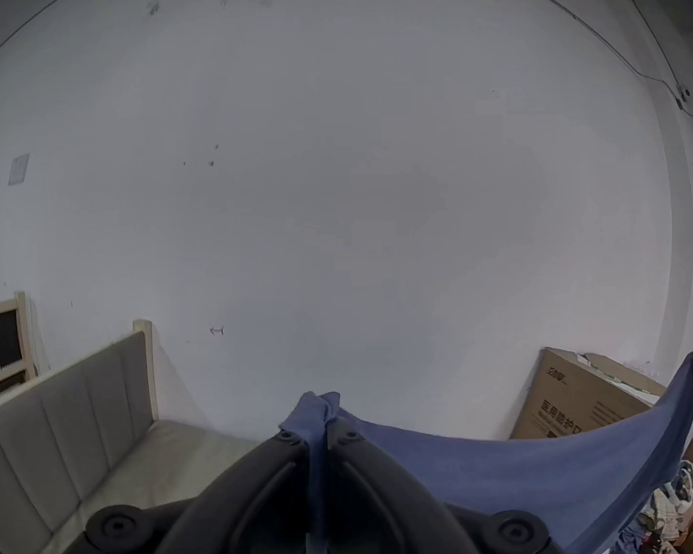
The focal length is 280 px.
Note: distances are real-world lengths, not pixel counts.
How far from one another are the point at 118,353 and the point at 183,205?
520 millimetres

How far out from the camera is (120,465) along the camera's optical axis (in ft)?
1.66

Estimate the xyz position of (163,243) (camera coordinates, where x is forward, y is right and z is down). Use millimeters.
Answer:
(790, -612, -128)

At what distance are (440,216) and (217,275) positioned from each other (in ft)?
2.44

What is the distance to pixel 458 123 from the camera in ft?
2.75

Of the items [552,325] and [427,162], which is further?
[552,325]

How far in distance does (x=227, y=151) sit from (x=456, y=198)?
2.503 feet

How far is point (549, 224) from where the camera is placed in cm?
89.4

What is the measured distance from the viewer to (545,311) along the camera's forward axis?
92.7 cm

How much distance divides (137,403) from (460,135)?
143.7 cm

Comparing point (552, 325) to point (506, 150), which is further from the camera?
point (552, 325)

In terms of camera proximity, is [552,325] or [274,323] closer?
[274,323]

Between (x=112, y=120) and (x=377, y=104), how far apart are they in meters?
1.01

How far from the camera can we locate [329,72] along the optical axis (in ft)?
2.59

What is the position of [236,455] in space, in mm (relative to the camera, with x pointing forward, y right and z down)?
(733, -358, 592)

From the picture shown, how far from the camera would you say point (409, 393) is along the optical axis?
2.975 ft

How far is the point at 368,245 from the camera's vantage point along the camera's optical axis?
85.2cm

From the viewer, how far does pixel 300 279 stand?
2.774 feet

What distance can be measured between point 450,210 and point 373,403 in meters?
0.71

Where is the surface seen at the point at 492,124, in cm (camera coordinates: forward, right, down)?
(84.6, 55.2, -57.5)

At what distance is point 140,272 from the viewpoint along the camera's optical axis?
31.00 inches
